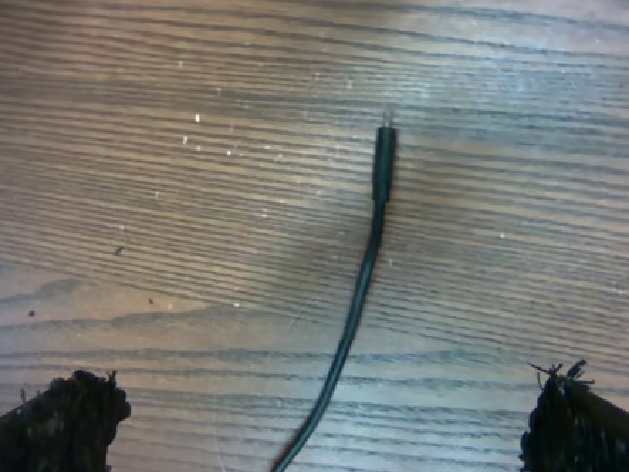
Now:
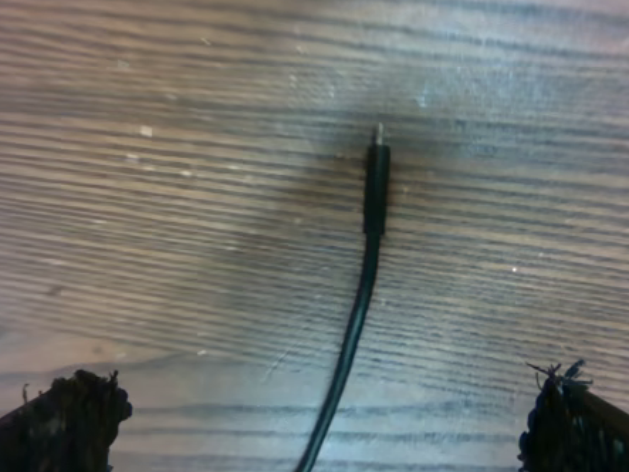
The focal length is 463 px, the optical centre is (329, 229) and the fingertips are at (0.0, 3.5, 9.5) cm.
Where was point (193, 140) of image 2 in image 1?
[235, 124]
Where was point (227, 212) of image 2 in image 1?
[261, 185]
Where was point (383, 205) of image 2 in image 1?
[389, 178]
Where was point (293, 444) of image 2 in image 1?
[311, 386]
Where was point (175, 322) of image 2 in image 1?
[215, 278]
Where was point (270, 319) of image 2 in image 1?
[294, 276]
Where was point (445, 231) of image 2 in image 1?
[443, 202]
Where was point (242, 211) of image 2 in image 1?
[273, 184]
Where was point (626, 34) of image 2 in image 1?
[595, 36]
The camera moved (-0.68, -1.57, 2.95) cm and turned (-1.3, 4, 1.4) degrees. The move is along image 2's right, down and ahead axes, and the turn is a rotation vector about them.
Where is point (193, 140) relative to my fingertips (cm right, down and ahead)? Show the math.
Same point in image 1: (235, 124)
Lens distortion: small
With the camera's turn undone = (235, 124) rotated by (1.3, -4, -1.4) degrees = (197, 114)
Shift in y = 114 − 140 = -26 px
Pixels from centre = 114 − 229 = -115 px
Depth = (focal length × move down − pixels from centre × move ahead) ÷ shift = (463 × (-1.57) − (-115) × 2.95) ÷ (-26) = (-726.91 − (-339.25)) ÷ (-26) = -387.66 ÷ (-26) = 14.9 cm
Right of the camera = (x − centre x) × depth ÷ focal length = (193 − 329) × 14.9 ÷ 463 = -4.4 cm
Down from the camera = (y − centre y) × depth ÷ focal length = (140 − 229) × 14.9 ÷ 463 = -2.9 cm
Offset = (right, down, depth) − fingertips = (-4.4, -2.9, 14.9) − (0.0, 3.5, 9.5) = (-4.4, -6.4, 5.4) cm
Between the fingers? no
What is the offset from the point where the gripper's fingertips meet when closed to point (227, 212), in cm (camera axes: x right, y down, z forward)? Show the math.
Same point in image 1: (261, 185)
Lens distortion: small
With the camera's turn undone = (261, 185) rotated by (1.3, -4, -1.4) degrees = (226, 176)
Shift in y = 176 − 212 = -36 px
Pixels from centre = 176 − 229 = -53 px
Depth = (focal length × move down − pixels from centre × move ahead) ÷ shift = (463 × (-1.57) − (-53) × 2.95) ÷ (-36) = (-726.91 − (-156.35)) ÷ (-36) = -570.56 ÷ (-36) = 15.8 cm
Right of the camera = (x − centre x) × depth ÷ focal length = (227 − 329) × 15.8 ÷ 463 = -3.5 cm
Down from the camera = (y − centre y) × depth ÷ focal length = (212 − 229) × 15.8 ÷ 463 = -0.6 cm
Offset = (right, down, depth) − fingertips = (-3.5, -0.6, 15.8) − (0.0, 3.5, 9.5) = (-3.5, -4.1, 6.3) cm
Between the fingers? no
